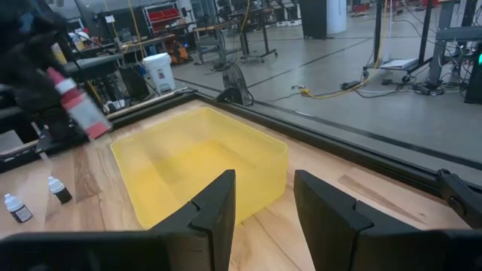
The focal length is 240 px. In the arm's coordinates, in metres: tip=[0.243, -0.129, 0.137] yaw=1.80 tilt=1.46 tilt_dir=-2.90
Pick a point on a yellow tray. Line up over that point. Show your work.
Yellow tray: at (173, 157)
Spot straight below the gripper: below the picture
Error right in the picture ≈ -0.166 m
Error up in the picture ≈ 0.308 m
Picture right, in the arm's axes = (cos(yaw), sin(yaw)) = (cos(1.80), sin(1.80)) = (-0.227, 0.974)
Picture up, in the arm's axes = (-sin(yaw), cos(yaw)) = (-0.974, -0.227)
Move = error right × picture right + error up × picture up = -0.166 × (-0.227, 0.974) + 0.308 × (-0.974, -0.227) = (-0.262, -0.232) m
New position = tip + move = (0.243, -0.129) + (-0.262, -0.232) = (-0.019, -0.361) m
Distance to move = √((-0.262)² + (-0.232)²) = 0.350 m
Lined up to begin with (within 0.02 m)? 0.350 ≥ 0.02, so no
